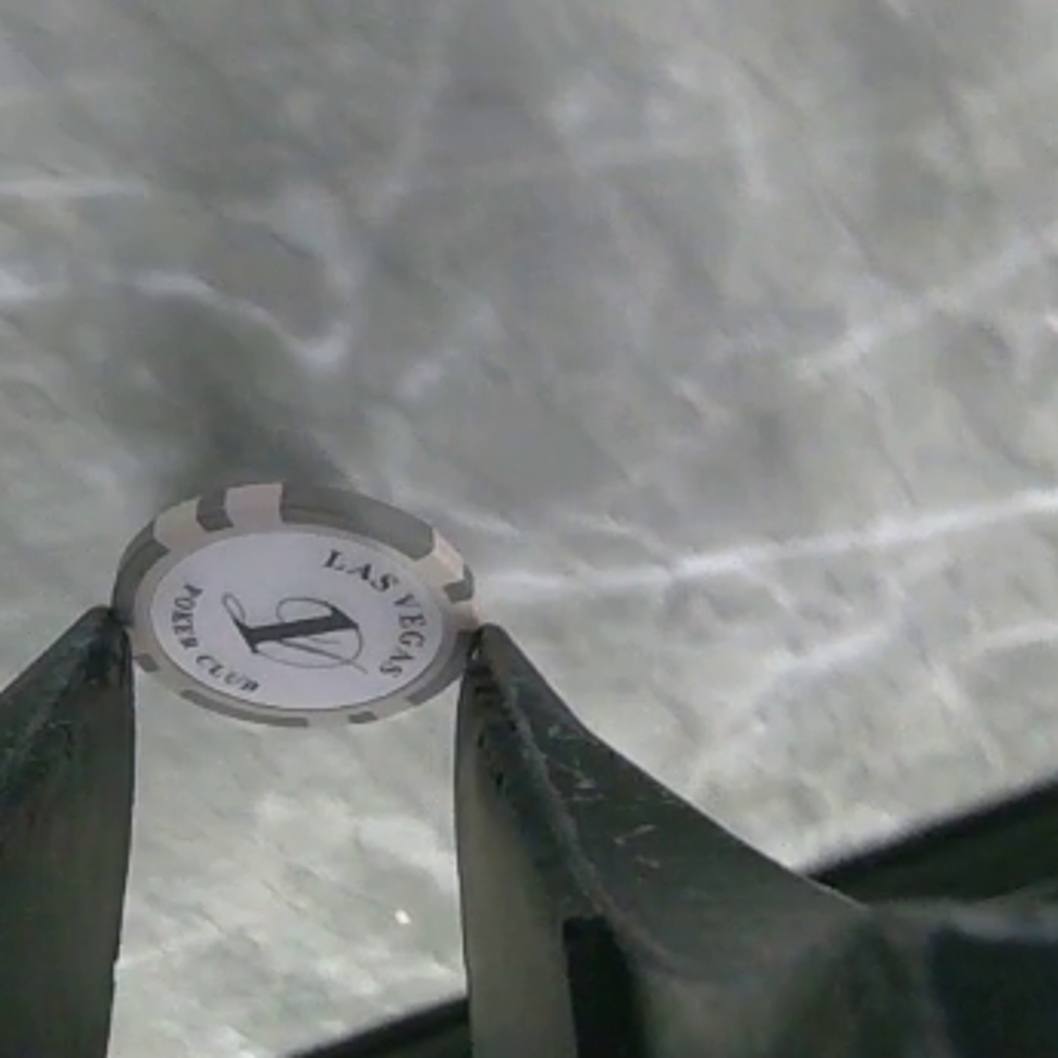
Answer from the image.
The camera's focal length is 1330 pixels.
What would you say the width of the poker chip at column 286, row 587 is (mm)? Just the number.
38
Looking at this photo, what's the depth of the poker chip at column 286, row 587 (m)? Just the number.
0.140
